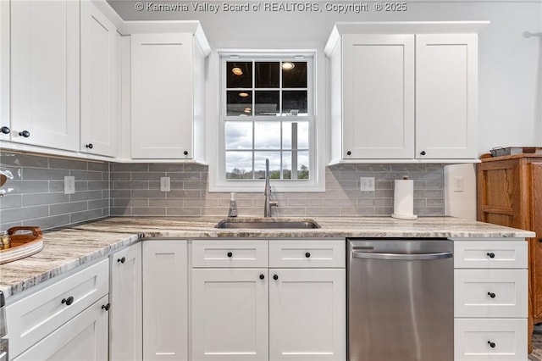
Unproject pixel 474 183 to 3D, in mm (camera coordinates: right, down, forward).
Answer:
(1734, 25, 2428)

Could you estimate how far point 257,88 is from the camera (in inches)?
99.3

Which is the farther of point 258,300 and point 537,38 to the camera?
point 537,38

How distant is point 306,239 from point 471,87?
1588 mm

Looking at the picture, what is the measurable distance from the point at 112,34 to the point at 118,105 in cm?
46

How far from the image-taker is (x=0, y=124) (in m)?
1.10

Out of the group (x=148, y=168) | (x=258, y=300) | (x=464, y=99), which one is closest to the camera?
(x=258, y=300)

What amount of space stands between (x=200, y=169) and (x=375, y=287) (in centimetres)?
159

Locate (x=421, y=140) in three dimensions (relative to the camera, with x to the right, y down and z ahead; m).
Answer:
(1.07, -0.29, 2.02)

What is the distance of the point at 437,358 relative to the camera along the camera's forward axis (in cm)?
166

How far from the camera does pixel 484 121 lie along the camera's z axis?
2.41 meters

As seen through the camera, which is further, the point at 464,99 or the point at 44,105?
the point at 464,99

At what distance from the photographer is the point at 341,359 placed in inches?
67.1

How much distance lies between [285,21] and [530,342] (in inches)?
118

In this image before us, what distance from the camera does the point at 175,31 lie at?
2.00 metres

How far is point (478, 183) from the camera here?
94.9 inches

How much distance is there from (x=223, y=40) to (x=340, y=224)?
1.78 meters

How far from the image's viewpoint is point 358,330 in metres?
1.67

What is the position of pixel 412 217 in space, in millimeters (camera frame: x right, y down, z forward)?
(1082, 283, 2188)

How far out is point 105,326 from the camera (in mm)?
1348

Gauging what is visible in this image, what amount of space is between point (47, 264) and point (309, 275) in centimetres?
127

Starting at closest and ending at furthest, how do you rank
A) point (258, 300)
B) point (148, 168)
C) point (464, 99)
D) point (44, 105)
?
point (44, 105) → point (258, 300) → point (464, 99) → point (148, 168)

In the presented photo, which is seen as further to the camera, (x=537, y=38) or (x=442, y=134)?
(x=537, y=38)
